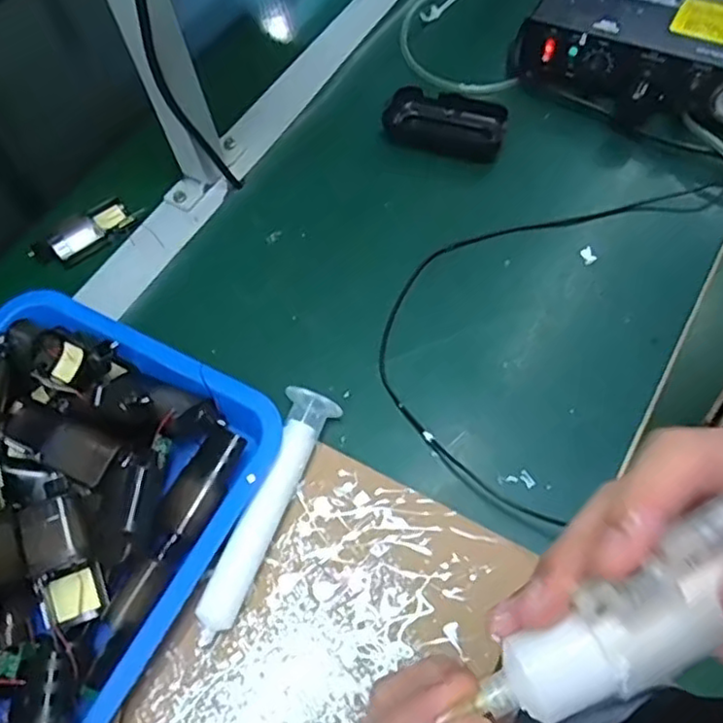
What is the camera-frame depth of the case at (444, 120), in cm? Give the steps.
Edge pixels: (383, 110), (503, 138)
Physical size parallel to the image plane ≈ 11.3 cm
Size in pixels = √((503 - 383)² + (138 - 110)²) = 123 px
Focal length ≈ 660 px
Distance from the camera = focal length · physical size / size in pixels = 660 · 11.3 / 123 = 60.6 cm
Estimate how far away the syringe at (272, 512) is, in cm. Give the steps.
Edge pixels: (324, 396), (202, 640)
Physical size parallel to the image plane ≈ 17.8 cm
Size in pixels = √((324 - 202)² + (640 - 396)²) = 273 px
Distance from the camera = focal length · physical size / size in pixels = 660 · 17.8 / 273 = 43.0 cm
